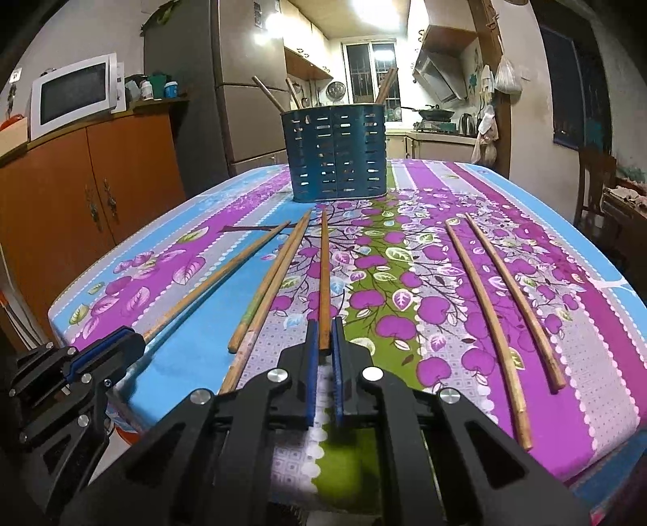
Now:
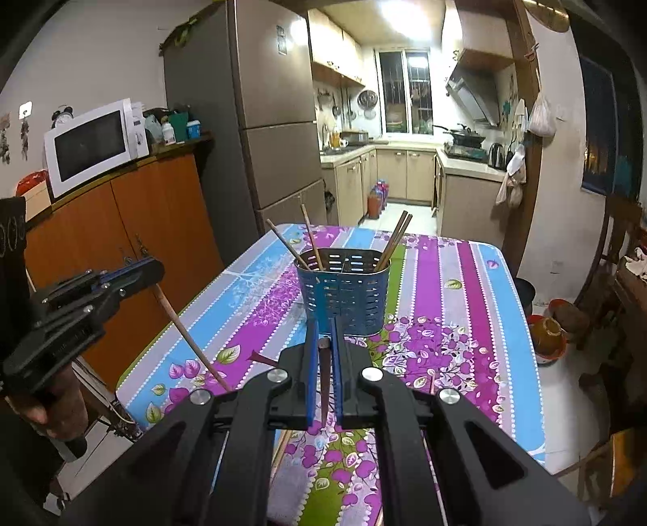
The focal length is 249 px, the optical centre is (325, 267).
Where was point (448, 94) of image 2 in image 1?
[415, 81]
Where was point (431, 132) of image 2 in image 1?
[399, 118]
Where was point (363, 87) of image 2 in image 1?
[331, 79]
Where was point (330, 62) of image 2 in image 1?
[300, 50]
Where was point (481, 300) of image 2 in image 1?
[485, 185]
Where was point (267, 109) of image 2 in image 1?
[243, 71]
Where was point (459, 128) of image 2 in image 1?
[427, 108]
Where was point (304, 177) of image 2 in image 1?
[278, 140]
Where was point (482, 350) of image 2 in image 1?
[506, 206]
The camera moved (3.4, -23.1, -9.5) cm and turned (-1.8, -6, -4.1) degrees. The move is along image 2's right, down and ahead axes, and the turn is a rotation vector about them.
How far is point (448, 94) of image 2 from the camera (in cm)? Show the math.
Match in image 1: (415, 81)
Lens distortion: too large to triangulate
Depth ≈ 243.7 cm
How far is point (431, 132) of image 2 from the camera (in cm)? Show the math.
Match in image 1: (399, 118)
Lens distortion: too large to triangulate
Depth ≈ 294.7 cm
